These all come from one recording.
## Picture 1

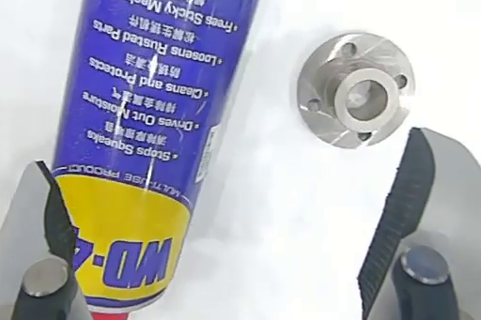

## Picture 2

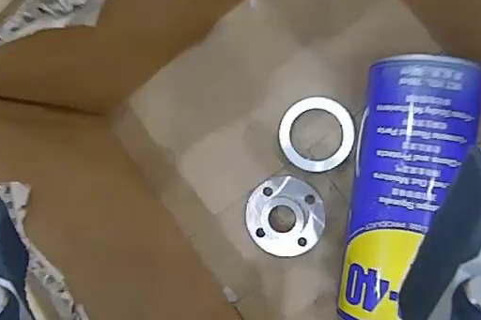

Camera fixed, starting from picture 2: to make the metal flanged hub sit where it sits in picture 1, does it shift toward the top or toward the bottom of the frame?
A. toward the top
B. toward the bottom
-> A.
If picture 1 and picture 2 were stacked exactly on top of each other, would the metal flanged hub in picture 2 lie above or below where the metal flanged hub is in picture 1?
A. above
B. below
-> B.
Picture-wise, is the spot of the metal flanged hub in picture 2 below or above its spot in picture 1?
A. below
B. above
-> A.
